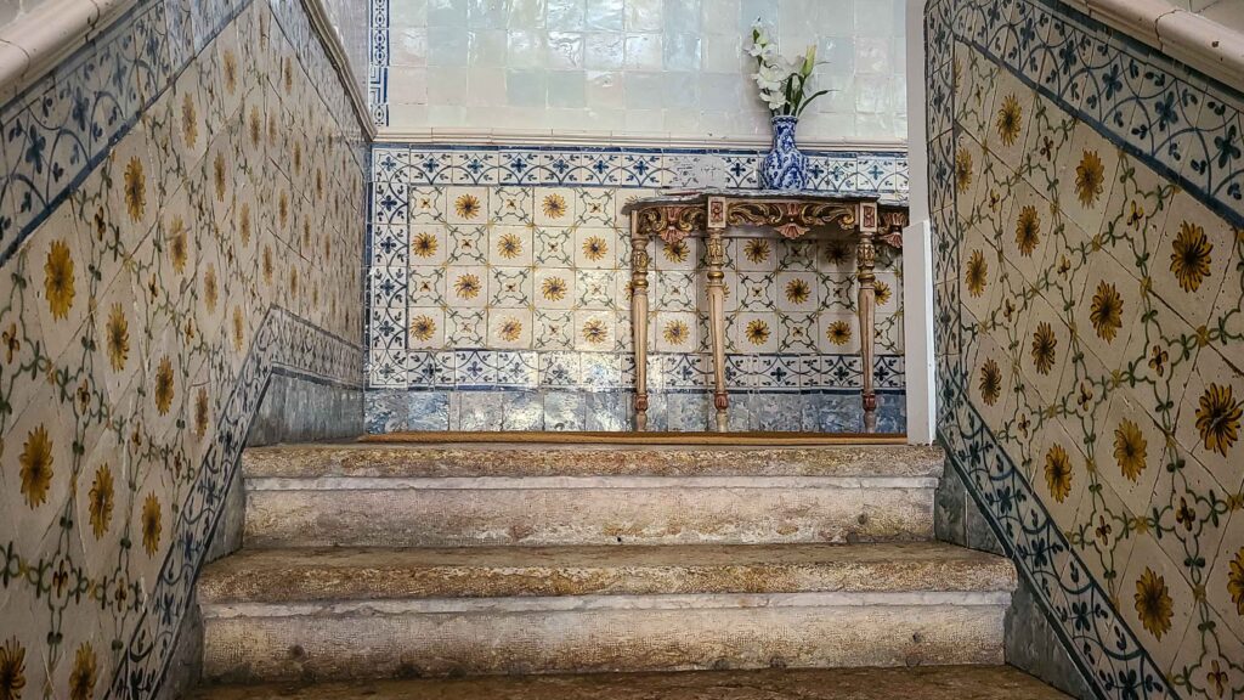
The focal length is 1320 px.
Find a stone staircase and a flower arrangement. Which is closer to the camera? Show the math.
Stone staircase: pixel (597, 576), depth ≈ 223.3 cm
Flower arrangement: pixel (781, 77), depth ≈ 472.1 cm
Compare the depths: 223.3 < 472.1
Closer to the camera: stone staircase
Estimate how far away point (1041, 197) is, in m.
2.243
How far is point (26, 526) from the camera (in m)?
1.694
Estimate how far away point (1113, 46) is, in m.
2.018
